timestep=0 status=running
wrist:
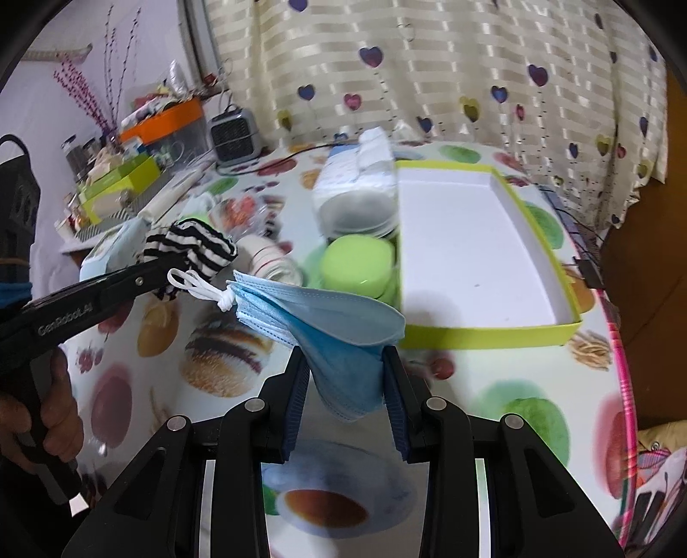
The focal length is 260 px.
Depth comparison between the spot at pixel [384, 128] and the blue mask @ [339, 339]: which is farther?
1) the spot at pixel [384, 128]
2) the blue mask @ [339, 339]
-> 1)
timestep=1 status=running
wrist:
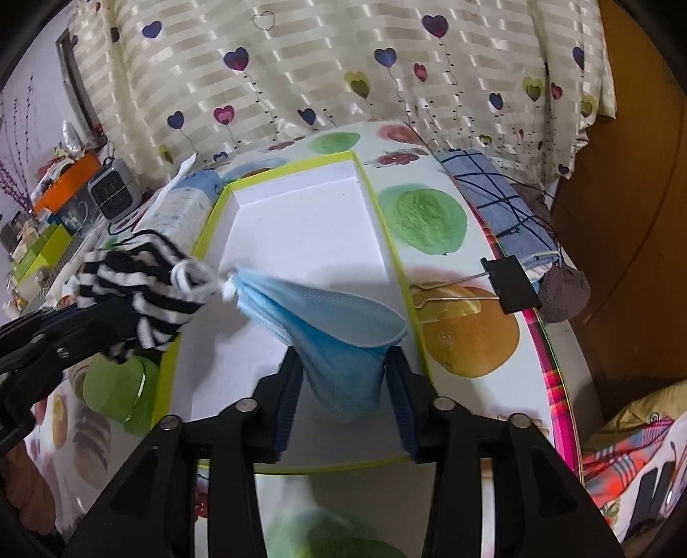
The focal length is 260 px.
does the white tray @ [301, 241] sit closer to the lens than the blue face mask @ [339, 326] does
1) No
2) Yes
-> 1)
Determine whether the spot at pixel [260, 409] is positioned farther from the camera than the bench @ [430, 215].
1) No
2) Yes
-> 1)
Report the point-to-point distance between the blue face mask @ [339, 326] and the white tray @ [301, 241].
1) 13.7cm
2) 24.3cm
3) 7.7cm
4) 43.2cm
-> 1)
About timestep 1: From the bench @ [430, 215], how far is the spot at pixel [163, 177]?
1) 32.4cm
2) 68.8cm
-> 2)
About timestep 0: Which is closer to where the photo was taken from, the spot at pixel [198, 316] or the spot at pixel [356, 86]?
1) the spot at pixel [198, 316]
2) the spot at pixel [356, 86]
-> 1)
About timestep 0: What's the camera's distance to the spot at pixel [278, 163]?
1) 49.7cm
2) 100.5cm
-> 1)
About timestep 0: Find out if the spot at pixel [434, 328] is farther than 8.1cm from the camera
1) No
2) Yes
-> 2)
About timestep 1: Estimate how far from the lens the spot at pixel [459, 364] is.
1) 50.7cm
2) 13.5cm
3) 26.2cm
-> 2)
